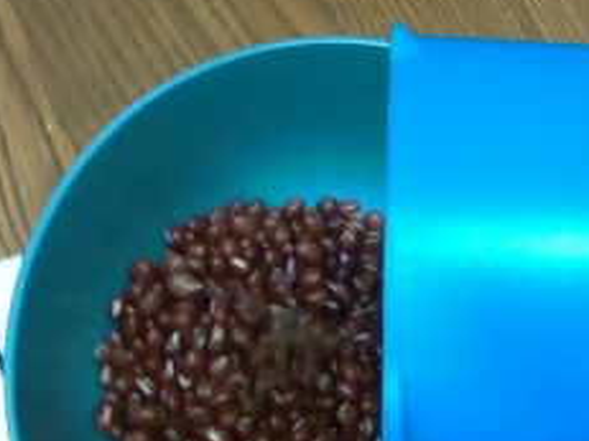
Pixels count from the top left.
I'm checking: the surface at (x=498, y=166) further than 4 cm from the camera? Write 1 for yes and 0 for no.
1
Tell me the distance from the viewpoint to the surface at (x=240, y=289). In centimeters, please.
23.6
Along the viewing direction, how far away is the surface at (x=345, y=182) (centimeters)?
26.3
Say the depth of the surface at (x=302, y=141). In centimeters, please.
25.0
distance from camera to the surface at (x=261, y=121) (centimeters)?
23.6
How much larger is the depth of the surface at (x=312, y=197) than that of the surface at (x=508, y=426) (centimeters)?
15.6
